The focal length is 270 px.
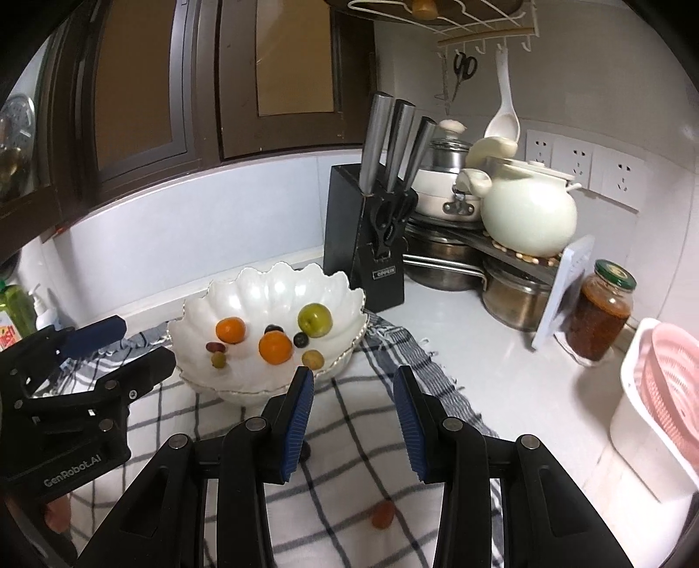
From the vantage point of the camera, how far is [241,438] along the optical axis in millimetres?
68

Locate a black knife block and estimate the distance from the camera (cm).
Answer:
(365, 245), 39.3 cm

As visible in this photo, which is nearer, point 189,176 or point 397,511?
point 397,511

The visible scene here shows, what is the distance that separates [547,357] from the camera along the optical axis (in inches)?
13.06

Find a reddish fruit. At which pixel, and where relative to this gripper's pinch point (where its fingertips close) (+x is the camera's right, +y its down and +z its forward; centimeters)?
(383, 514), offset (2.5, 14.7, 4.8)

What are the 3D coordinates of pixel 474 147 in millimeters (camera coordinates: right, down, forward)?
(179, -229, 324)

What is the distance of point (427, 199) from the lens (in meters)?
0.44

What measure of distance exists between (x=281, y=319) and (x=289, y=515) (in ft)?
0.99

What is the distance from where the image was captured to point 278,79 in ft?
1.31

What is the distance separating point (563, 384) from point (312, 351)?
0.36 meters

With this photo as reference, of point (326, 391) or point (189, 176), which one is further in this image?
point (189, 176)

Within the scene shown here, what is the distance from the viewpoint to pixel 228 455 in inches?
2.39

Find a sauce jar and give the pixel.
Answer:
[600, 315]

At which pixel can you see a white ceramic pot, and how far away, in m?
(528, 214), 0.284 m

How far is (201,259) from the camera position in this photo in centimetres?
44.2

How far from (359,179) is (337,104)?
0.32 meters

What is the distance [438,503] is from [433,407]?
0.610ft

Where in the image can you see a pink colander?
(664, 393)

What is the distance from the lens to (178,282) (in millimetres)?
436

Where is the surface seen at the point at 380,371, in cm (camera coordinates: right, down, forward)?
(3.4, 9.1, 33.9)

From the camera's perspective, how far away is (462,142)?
1.288ft

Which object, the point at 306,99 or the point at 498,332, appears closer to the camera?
the point at 498,332
